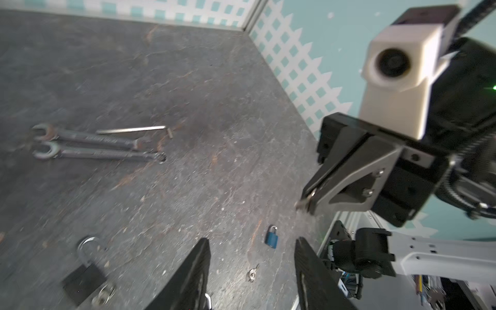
Operator: To decrease the gap between the thin metal rod located at <131, 130> and the small loose key located at <252, 274> by moving only the thin metal rod located at <131, 130>, do I sweep it left or right in the image?
A. left
B. right
Robot: B
Operator: With y measured upward from the image's bottom edge, which of the small loose key located at <252, 274> or the thin metal rod located at <131, 130> comes first when sorting by y descending?
A. the thin metal rod
B. the small loose key
Robot: A
Operator: Numbering the items starting from the image's right edge, which gets number 1, the small loose key located at <252, 274> or the thin metal rod located at <131, 130>?
A. the thin metal rod
B. the small loose key
Robot: B
Operator: Calling sorted(objects, key=lambda o: o.y) on pixel coordinates with y pointing down, which is last, the thin metal rod located at <131, 130> or the small loose key located at <252, 274>?
A. the thin metal rod
B. the small loose key
Robot: B
